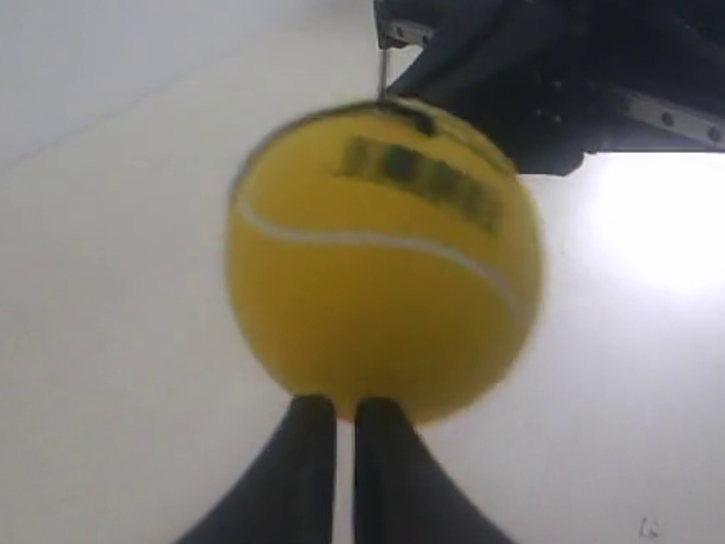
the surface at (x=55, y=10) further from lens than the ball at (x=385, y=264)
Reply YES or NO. YES.
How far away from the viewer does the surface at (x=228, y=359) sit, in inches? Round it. 17 inches.
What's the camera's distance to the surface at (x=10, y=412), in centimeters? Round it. 40 centimeters.
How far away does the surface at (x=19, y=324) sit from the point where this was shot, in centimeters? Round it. 46 centimeters.
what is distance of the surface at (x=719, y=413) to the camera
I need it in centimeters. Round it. 41 centimeters.
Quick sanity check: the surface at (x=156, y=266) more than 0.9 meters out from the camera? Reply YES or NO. NO.
